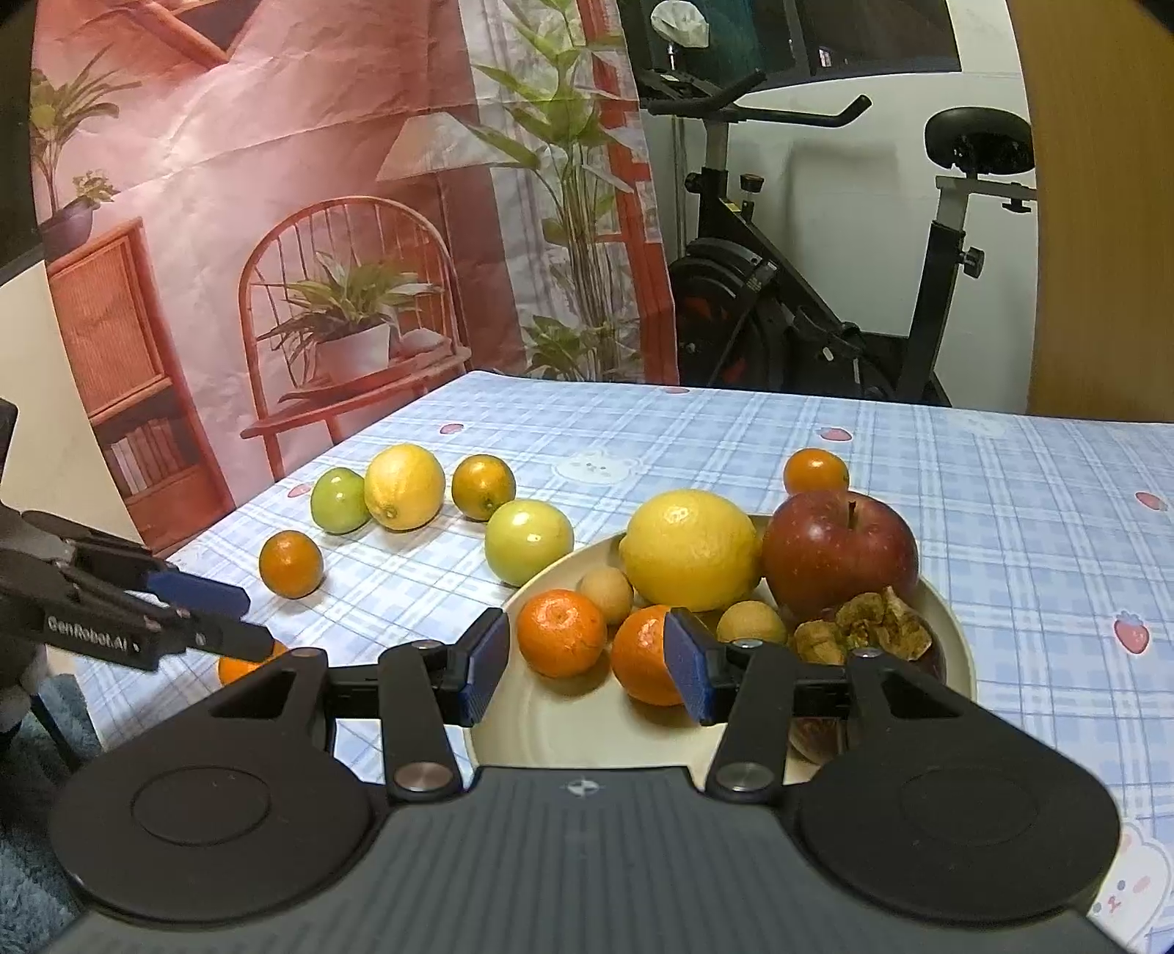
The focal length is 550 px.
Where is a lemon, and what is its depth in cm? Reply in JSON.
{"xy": [405, 478], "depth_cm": 33.4}
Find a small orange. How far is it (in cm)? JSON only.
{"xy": [291, 558], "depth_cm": 28.7}
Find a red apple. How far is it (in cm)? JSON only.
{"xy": [833, 548], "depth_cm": 18.6}
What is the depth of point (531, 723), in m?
0.192
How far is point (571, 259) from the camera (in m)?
1.059
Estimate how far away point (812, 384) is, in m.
0.887
